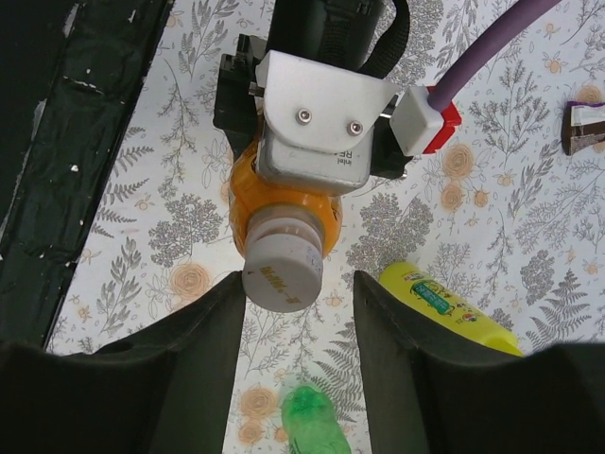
In a mirror-image copy of this picture, where would the green bottle at (309, 421) be relative to the yellow bottle at (408, 284): left or right?
(A) right
(B) left
(A)
To crop the yellow bottle at (408, 284) out of the photo while keeping the green bottle at (309, 421), which edge should you trim from: top or bottom?
(A) bottom
(B) top
(B)
A list of the two items meant to run from right to left was accidentally written left to right. Which item heads that mistaken list, the green bottle at (309, 421) or the yellow bottle at (408, 284)?
(A) the green bottle
(B) the yellow bottle
(A)
Adding atmospheric haze in post, where far objects fade toward gray, which of the orange bottle at (286, 227) or the green bottle at (309, 421) would fade more toward gray?
(A) the green bottle
(B) the orange bottle
(A)
Switching sharp focus from the white cap at (285, 264) to the green bottle at (309, 421), should the focus distance move nearer or farther?
(A) farther
(B) nearer
(A)
Trimming the picture strip by strip from its bottom, does the white cap at (285, 264) survive longer than the green bottle at (309, 421)?
(A) no
(B) yes
(B)
